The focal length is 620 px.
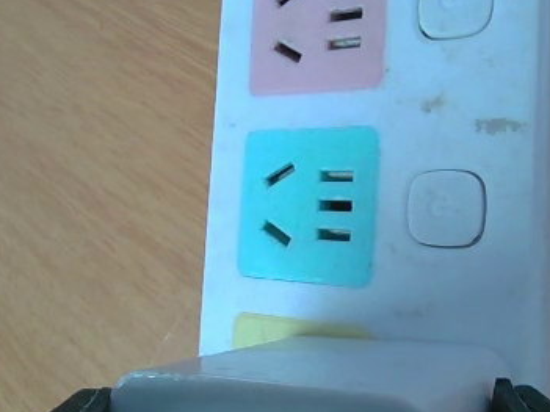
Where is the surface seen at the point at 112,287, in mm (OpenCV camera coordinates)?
(-54, 27, 207)

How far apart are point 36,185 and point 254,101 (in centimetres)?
12.2

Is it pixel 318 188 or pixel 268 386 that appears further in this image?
pixel 318 188

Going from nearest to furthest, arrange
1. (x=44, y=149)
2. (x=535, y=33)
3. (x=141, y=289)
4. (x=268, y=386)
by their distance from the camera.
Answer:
(x=268, y=386) → (x=535, y=33) → (x=141, y=289) → (x=44, y=149)

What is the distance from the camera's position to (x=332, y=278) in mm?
128

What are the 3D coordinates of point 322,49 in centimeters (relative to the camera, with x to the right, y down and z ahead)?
(1.0, -3.4, 13.4)

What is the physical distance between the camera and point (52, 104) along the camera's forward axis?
22.9 cm

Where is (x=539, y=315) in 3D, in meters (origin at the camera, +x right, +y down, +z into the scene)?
(0.048, 0.020, 0.109)

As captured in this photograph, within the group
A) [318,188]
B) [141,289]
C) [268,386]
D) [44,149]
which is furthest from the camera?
[44,149]

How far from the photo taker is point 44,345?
0.730 ft

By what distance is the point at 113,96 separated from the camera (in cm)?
21.3

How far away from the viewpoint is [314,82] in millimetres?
135

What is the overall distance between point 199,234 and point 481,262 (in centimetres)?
9.8

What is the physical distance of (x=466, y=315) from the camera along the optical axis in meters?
0.114

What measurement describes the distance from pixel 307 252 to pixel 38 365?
13.7 centimetres

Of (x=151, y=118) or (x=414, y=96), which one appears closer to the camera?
(x=414, y=96)

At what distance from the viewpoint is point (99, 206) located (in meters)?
0.212

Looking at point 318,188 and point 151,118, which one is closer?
point 318,188

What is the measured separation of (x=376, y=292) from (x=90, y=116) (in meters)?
0.136

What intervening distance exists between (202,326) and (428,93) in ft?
0.240

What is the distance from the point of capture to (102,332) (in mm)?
207

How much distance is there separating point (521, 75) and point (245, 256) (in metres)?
0.069

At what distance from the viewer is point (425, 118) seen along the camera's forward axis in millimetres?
121
